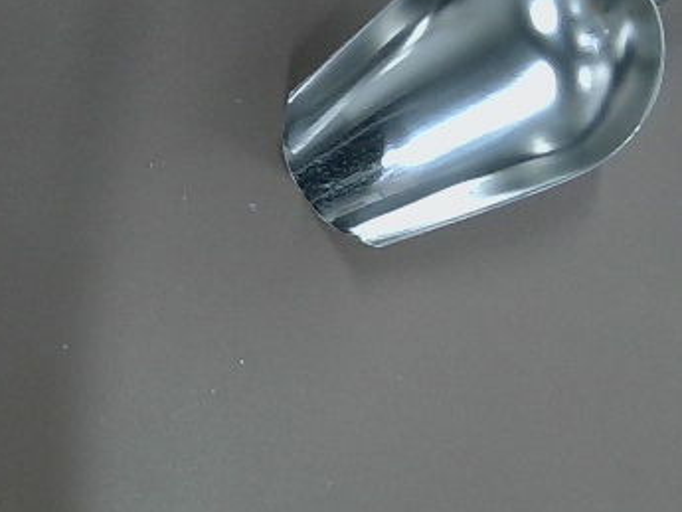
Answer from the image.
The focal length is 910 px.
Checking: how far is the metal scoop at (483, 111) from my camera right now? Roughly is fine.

Close to 0.36 m.

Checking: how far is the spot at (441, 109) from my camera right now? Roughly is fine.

Close to 0.36 m.

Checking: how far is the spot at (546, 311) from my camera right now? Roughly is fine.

Close to 0.39 m.

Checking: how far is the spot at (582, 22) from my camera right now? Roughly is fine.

Close to 0.35 m.

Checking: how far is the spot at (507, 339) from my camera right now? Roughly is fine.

Close to 0.39 m.

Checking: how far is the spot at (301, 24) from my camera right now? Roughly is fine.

Close to 0.37 m.

